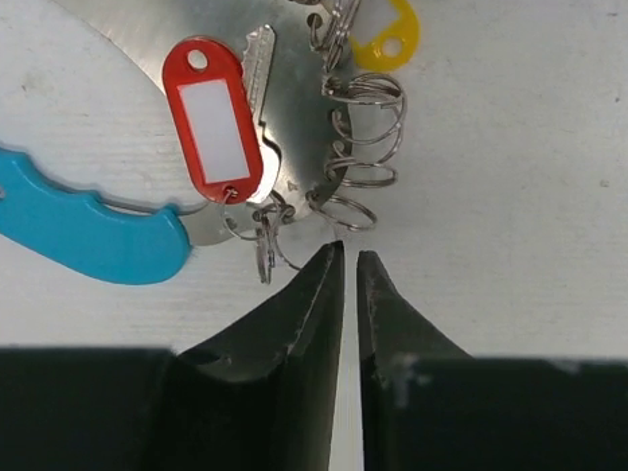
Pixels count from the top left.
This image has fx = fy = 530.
After a quarter turn to the right, which edge would the red tag at pixel (203, 81) be closer to, the top or bottom? Answer: top
To find the red tag at pixel (203, 81) in the image after spotting the yellow tag at pixel (386, 31), should I look right or left? Answer: left
